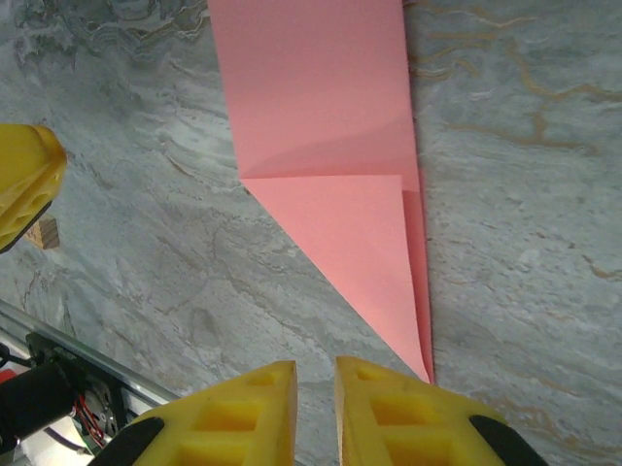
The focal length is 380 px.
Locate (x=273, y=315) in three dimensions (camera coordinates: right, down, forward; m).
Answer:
(-0.022, 0.046, 0.216)

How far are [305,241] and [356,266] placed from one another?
2.9cm

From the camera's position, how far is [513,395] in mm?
148

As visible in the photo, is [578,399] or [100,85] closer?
[578,399]

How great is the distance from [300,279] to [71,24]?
0.800 feet

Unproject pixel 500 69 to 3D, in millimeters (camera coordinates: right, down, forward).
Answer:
(62, -55, 125)

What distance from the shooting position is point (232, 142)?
0.201m

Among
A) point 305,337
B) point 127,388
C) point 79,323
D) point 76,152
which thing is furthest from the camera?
point 79,323

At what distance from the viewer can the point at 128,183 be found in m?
0.268

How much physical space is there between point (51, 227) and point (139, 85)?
203mm

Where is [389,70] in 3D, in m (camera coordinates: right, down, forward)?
(0.030, -0.063, 0.145)

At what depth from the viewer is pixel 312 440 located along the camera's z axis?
22.3 centimetres

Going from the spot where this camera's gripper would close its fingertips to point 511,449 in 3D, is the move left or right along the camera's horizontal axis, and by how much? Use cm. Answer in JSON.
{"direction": "right", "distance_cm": 2.8}

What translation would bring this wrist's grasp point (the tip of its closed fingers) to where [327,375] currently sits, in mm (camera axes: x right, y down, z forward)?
(7, 41, 110)

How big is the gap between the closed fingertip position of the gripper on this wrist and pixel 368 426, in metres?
0.033

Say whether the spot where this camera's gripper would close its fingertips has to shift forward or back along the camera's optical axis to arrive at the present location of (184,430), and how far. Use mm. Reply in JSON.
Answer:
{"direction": "back", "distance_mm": 32}

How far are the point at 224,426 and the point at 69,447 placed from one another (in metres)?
0.534

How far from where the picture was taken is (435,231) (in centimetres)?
15.1

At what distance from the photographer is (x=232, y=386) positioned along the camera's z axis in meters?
0.076

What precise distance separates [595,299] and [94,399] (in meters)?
0.435

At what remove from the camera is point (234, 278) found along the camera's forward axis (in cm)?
22.7

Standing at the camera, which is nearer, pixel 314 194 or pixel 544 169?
pixel 544 169

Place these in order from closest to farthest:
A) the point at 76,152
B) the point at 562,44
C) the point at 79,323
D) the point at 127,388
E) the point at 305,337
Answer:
the point at 562,44
the point at 305,337
the point at 76,152
the point at 127,388
the point at 79,323

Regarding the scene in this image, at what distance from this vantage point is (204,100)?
20.6cm

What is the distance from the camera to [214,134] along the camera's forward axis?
0.208 m

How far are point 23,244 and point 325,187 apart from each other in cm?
41.2

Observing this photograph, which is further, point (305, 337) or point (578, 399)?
point (305, 337)
